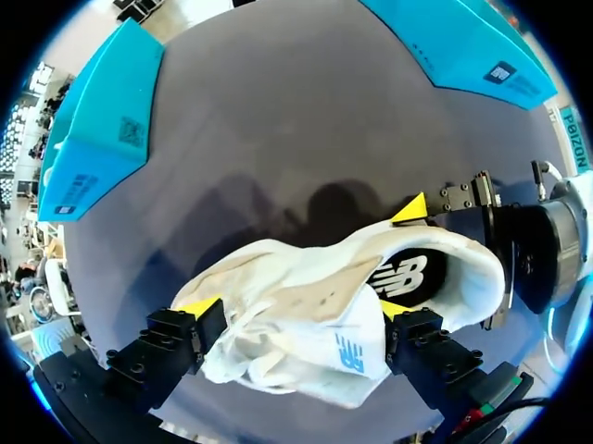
farther one between the sneaker at (306, 315) and the spot at (312, 122):
The spot at (312, 122).
distance camera to the spot at (457, 261):
0.110 meters.
est. distance the spot at (312, 122) to the sneaker at (306, 315):
0.180 meters.
the spot at (227, 80)–the spot at (457, 261) distance:
0.315 meters.
sensor-to-spot at (360, 107) distance:
0.174 meters.
less depth (the spot at (447, 147) vs the spot at (227, 80)):
The spot at (447, 147).
